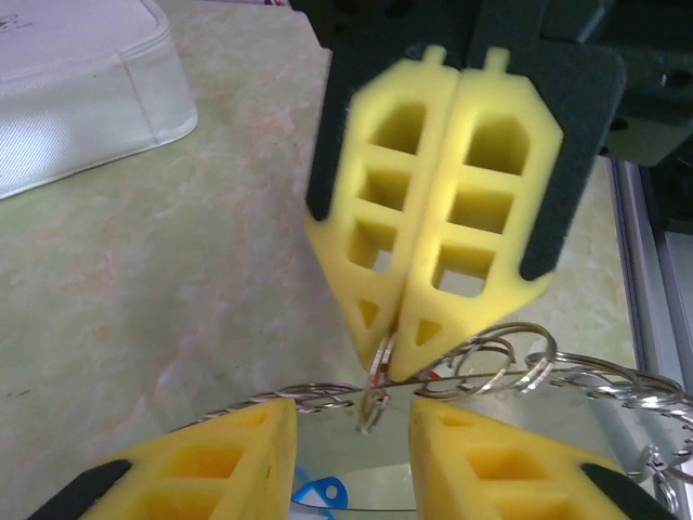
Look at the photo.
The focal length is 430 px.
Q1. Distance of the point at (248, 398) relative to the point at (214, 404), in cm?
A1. Around 1.9 cm, point to point.

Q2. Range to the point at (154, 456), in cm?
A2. Around 6.6 cm.

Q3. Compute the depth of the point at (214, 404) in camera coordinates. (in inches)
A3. It's 9.2 in away.

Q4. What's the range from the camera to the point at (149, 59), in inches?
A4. The camera is 13.8 in from the point at (149, 59).

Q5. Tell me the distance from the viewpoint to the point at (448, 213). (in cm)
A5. The camera is 8.2 cm from the point at (448, 213).

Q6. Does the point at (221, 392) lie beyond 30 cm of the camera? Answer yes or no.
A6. no

